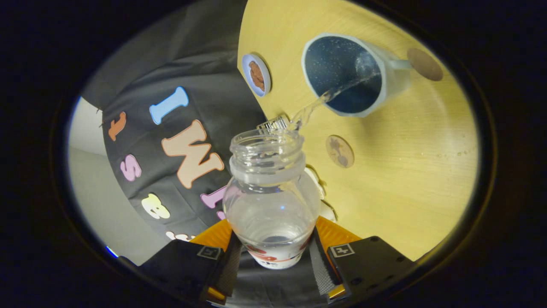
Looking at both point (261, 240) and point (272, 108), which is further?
point (272, 108)

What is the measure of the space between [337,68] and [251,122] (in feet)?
2.291

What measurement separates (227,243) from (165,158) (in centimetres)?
86.3

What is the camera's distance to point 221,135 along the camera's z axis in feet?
2.391

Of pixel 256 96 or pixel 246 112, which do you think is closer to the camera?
pixel 256 96

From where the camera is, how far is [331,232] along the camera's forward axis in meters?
0.093

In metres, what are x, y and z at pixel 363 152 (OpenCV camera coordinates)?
(0.169, -0.016, 0.242)

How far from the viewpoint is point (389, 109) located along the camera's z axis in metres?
0.140

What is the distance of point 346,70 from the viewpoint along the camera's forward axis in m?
0.108

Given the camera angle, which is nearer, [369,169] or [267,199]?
[267,199]

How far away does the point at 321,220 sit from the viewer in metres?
0.113

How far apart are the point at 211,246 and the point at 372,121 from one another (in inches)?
10.60

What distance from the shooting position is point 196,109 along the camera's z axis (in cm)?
65.8

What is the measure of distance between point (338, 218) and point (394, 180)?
1.376ft

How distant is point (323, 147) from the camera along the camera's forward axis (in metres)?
0.373

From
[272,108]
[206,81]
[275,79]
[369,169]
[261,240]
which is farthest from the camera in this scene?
[206,81]

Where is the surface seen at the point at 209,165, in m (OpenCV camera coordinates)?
(-0.393, 0.041, 0.739)

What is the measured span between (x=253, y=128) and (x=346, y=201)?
2.068ft

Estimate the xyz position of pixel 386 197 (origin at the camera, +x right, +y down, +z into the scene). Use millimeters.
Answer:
(239, 97, 229)

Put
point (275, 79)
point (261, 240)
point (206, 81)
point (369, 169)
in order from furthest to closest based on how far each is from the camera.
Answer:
point (206, 81) → point (275, 79) → point (369, 169) → point (261, 240)

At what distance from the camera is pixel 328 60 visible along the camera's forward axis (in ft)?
0.317

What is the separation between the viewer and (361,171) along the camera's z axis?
0.276 m

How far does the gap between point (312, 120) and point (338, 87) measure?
23.2 centimetres
